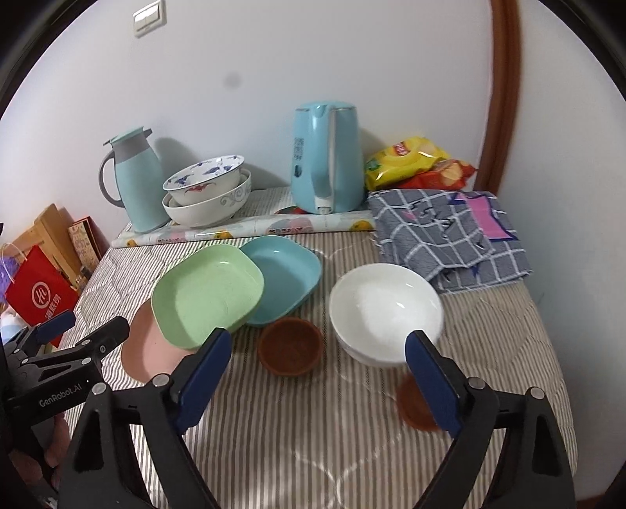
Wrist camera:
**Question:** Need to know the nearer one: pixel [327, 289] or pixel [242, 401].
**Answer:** pixel [242, 401]

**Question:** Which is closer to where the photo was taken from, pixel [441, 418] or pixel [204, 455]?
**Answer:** pixel [441, 418]

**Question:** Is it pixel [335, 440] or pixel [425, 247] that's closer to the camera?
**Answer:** pixel [335, 440]

